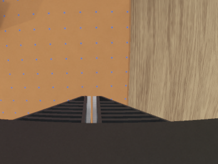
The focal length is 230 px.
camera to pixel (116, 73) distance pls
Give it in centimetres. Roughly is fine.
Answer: About 21 centimetres
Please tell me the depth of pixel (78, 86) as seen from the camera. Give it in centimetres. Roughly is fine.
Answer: About 21 centimetres
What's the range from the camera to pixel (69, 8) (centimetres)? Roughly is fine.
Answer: About 19 centimetres
